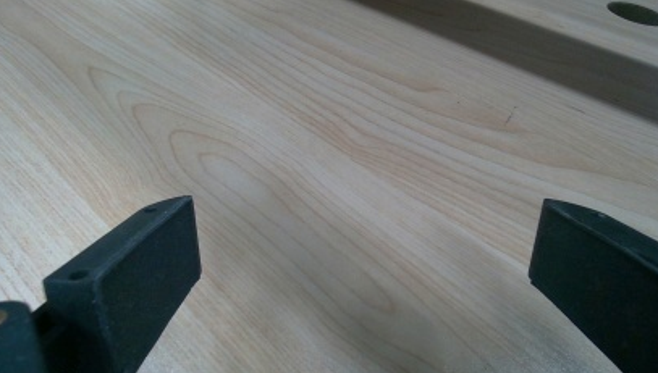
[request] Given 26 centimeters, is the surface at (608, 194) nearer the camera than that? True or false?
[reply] true
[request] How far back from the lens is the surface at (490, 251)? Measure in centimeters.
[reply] 15.4 centimeters
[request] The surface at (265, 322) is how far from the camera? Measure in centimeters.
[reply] 12.6 centimeters
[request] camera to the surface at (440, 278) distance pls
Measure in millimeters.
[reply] 144 millimeters
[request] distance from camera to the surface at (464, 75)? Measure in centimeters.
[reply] 24.8 centimeters
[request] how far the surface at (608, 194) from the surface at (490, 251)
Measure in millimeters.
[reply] 85 millimeters
